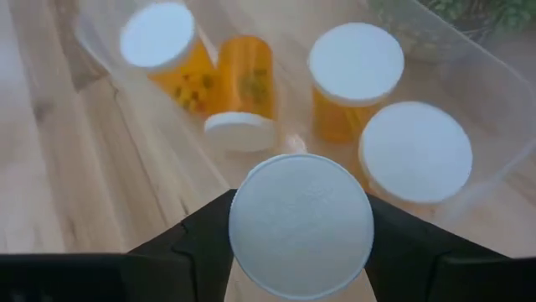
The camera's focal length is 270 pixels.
For a vector drawn from the round white cap at <415, 153> to the pill bottle at <162, 47> in image coordinates, does its horizontal component point right or left? Format: JSON
Answer: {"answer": "left"}
To retreat from the round white cap at <415, 153>, should a gripper at the image's centre head left or right in the picture? Format: JSON
Answer: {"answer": "left"}
If this photo were cropped to just its right half, would most of the pill bottle at <162, 47> survive the crop? Format: JSON
Answer: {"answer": "no"}
